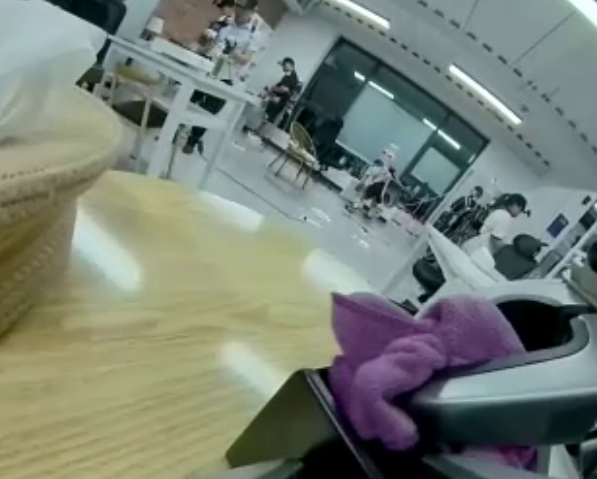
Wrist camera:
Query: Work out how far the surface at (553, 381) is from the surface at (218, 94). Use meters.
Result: 1.90 metres
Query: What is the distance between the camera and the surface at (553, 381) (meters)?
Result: 0.08 metres
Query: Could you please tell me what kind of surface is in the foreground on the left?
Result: A light wooden tabletop
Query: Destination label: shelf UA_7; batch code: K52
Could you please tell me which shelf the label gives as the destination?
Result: Shelf UA_7
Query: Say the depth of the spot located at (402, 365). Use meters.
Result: 0.10 metres
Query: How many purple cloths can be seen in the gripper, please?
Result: There is one purple cloth.
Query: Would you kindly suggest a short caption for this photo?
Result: Gripper holding a purple cloth by a table
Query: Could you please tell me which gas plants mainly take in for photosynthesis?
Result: Carbon dioxide
